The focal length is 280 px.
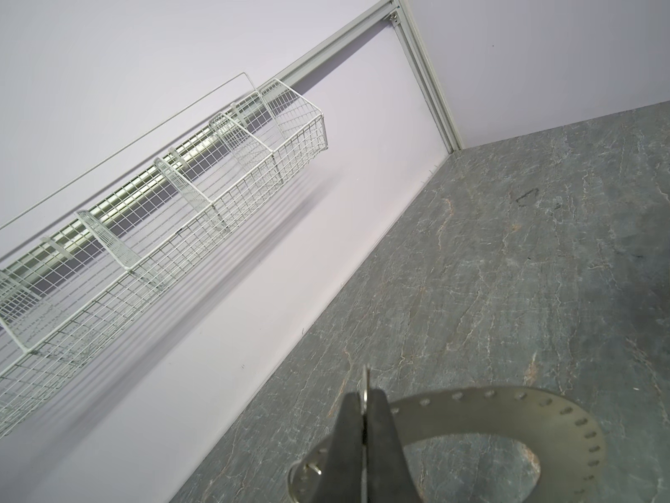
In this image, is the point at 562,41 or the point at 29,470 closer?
the point at 29,470

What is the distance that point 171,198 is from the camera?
496 mm

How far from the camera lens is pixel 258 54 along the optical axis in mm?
536

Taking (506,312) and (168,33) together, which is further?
(168,33)

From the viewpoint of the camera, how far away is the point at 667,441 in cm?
19.6

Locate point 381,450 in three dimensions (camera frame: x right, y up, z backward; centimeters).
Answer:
(1.2, -4.5, -6.8)

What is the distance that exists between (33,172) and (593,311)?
70.8cm

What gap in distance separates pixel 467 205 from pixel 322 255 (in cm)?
33.2

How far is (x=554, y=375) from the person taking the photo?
272 mm

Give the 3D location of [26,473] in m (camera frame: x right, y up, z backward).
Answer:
(-0.438, -0.296, -0.447)

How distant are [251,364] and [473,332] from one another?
435 millimetres

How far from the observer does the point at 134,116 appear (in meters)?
0.45

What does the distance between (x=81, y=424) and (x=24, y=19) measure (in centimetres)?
53.0

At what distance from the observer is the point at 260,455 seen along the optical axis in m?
0.45

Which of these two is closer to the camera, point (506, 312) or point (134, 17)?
point (506, 312)

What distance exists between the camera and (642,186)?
35.2 cm

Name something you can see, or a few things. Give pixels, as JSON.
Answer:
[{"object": "keyring", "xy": [561, 418]}]

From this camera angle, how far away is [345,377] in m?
0.45
